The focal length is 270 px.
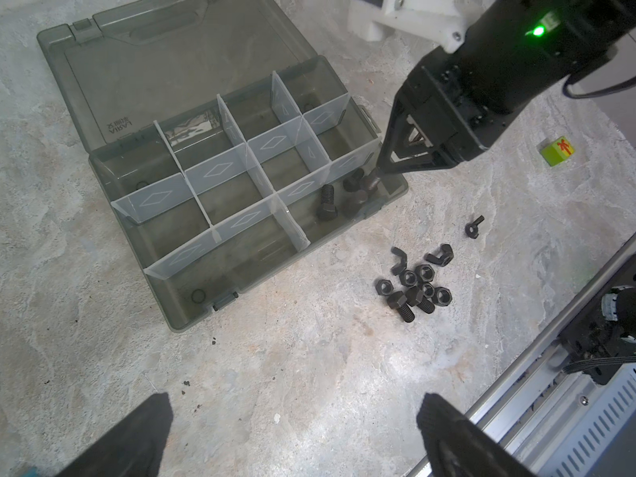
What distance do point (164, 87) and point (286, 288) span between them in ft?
0.967

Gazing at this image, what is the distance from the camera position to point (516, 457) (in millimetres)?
314

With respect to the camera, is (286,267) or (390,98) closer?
(286,267)

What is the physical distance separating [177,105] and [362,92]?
0.855 feet

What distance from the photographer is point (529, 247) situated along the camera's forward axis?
399 millimetres

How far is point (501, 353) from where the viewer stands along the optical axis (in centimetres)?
34.9

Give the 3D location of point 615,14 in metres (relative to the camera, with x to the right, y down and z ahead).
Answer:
(0.139, -0.098, 0.143)

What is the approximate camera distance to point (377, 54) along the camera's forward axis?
436 millimetres

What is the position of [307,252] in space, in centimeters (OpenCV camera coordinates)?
(-1.3, 1.5, 27.9)

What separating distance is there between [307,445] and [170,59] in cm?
48.0

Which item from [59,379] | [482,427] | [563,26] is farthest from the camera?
[482,427]

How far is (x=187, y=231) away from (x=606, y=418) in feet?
1.830

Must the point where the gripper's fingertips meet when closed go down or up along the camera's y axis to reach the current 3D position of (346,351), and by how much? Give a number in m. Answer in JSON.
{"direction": "down", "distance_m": 0.069}

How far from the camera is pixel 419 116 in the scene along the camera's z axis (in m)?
0.202

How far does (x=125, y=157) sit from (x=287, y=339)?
0.867 feet

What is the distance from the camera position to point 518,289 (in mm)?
378

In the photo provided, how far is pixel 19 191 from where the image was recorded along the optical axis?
27.5 centimetres

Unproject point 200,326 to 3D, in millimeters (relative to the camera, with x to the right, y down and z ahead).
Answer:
(-130, 91, 280)

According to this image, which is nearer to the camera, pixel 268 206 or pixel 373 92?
pixel 268 206

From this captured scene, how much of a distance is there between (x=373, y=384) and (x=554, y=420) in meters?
0.230

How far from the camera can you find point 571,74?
16.9 cm

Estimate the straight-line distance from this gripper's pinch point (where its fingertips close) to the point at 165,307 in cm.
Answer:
20.5

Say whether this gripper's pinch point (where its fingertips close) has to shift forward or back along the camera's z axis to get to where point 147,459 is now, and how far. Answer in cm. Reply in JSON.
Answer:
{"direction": "back", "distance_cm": 2.1}

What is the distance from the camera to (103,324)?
10.24 inches

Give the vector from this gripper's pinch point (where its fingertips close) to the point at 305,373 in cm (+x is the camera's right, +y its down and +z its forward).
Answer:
(-0.8, 8.7, 19.9)

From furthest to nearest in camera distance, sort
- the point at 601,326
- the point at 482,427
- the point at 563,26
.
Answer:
the point at 601,326
the point at 482,427
the point at 563,26
